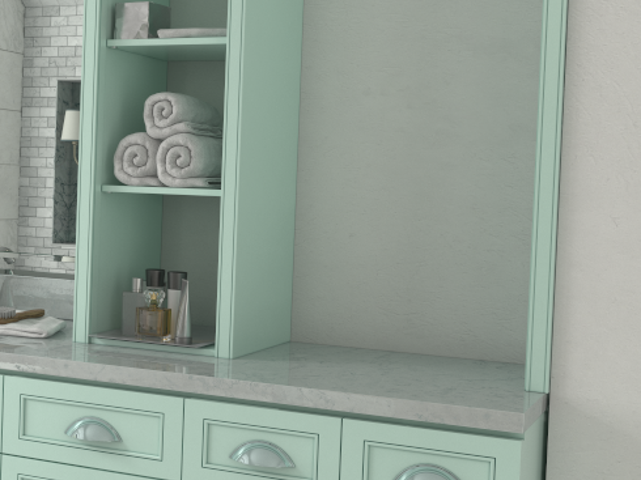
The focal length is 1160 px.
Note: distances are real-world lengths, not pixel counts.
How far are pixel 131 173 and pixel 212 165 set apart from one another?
23 cm

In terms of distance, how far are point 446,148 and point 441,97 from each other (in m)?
0.15

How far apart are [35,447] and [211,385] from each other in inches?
21.6

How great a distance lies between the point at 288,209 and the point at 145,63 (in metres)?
0.63

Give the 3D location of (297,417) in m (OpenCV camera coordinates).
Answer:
(-0.06, 0.42, 2.74)

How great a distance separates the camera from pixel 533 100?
3.27 m

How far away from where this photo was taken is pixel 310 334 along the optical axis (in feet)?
11.5

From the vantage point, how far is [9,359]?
3.00 metres

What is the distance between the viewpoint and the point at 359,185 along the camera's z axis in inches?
135

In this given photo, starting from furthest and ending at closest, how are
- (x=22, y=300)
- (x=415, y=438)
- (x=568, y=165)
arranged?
(x=22, y=300)
(x=568, y=165)
(x=415, y=438)

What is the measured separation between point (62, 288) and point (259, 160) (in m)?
0.95

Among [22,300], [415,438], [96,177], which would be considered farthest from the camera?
[22,300]

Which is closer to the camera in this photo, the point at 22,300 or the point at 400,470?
the point at 400,470

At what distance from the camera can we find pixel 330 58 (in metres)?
3.45

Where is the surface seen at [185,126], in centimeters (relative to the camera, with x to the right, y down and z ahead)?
(-37, -32, 319)

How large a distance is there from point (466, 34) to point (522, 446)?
4.11 ft

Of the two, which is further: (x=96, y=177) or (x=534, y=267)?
(x=96, y=177)

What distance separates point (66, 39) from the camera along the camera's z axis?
3.74 m

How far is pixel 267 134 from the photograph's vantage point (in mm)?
3258

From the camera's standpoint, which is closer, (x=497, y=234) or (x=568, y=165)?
(x=568, y=165)

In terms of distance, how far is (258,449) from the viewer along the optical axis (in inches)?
109

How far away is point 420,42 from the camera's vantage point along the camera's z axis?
3361 mm

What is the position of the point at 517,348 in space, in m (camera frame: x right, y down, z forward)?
(0.54, 0.30, 3.30)
